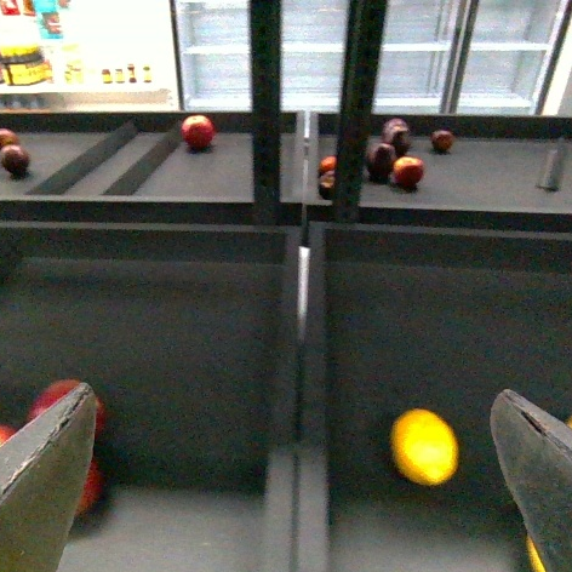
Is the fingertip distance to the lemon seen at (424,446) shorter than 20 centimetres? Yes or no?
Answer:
No.
